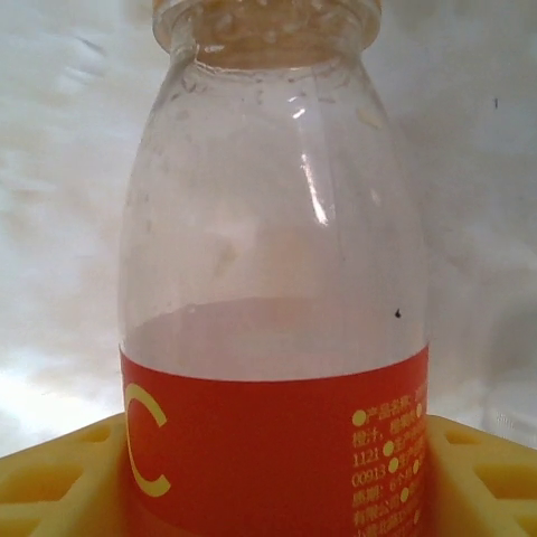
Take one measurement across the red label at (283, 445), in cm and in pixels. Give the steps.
True span ≈ 4.8 cm
Opposite edges: (128, 449), (424, 442)
Span in the image = √((424 - 128)² + (449 - 442)²) = 296 px
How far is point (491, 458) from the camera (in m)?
0.072
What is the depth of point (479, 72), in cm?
15.4
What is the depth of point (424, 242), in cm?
16.3
